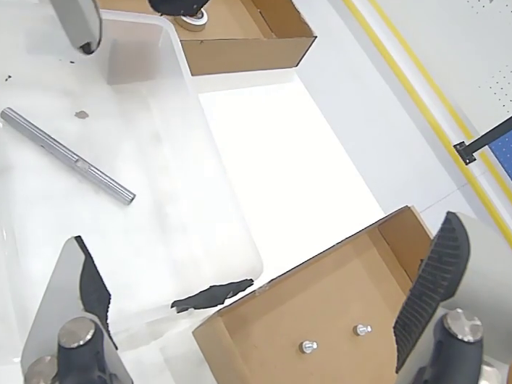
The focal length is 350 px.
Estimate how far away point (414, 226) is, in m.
0.462
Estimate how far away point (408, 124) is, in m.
1.791
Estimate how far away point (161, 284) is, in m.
0.346
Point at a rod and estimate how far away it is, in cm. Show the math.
Position in the image: (67, 153)
Edge pixels: (1, 111), (132, 202)
Apparent size = √((132 − 1)² + (202 − 111)²) = 160 px
True size ≈ 15.4 cm
Depth = focal length × true size ÷ apparent size = 350 × 15.4 ÷ 160 = 33.7 cm
